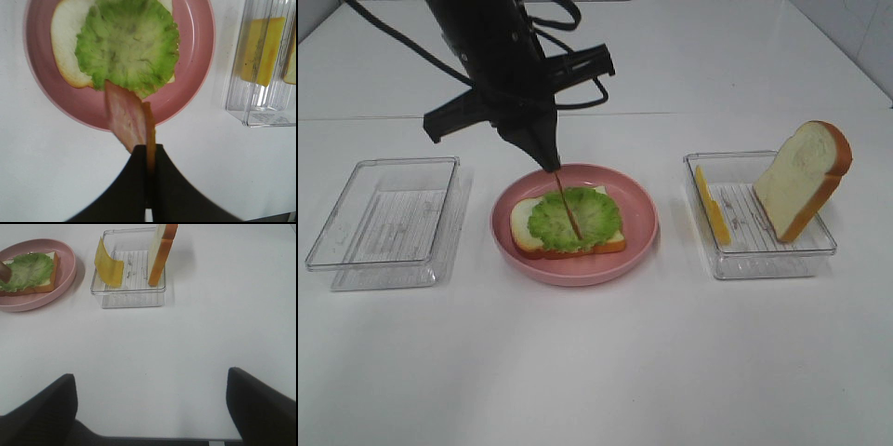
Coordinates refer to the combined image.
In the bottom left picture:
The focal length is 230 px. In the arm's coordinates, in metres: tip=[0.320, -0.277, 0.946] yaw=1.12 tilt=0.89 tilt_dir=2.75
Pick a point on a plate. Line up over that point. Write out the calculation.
Plate: pixel (27, 305)
Going straight down, the gripper lands at: (156, 432)
Offset right in the picture: about -0.234 m
Offset up in the picture: about 0.221 m
Picture right, in the arm's axes = (cos(yaw), sin(yaw)) = (cos(1.12), sin(1.12)) = (0.436, 0.900)
Picture up, in the arm's axes = (-sin(yaw), cos(yaw)) = (-0.900, 0.436)
Move = offset right * picture right + offset up * picture up = -0.234 * (0.436, 0.900) + 0.221 * (-0.900, 0.436) = (-0.301, -0.114) m
Goal = tip + move = (0.320, -0.277) + (-0.301, -0.114) = (0.019, -0.391) m
Length of the move = sqrt((-0.301)^2 + (-0.114)^2) = 0.322 m
Lined up before moving (within 0.02 m)? 0.322 >= 0.02, so no
